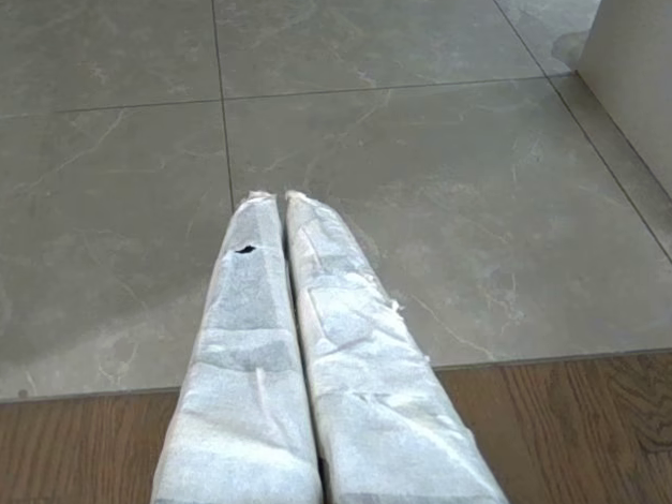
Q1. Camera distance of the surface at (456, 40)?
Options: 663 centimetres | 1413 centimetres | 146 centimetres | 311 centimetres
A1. 146 centimetres

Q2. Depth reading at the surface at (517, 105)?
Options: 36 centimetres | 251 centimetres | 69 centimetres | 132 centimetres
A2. 132 centimetres

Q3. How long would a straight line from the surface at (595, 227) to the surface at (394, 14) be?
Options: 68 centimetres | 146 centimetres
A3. 68 centimetres

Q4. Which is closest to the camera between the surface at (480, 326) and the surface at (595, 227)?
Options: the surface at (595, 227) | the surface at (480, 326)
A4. the surface at (480, 326)

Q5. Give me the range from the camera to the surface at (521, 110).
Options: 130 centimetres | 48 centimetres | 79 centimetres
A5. 130 centimetres

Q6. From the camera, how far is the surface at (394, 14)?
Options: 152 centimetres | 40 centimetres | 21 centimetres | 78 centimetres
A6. 152 centimetres

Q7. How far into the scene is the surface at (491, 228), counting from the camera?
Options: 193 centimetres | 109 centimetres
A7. 109 centimetres

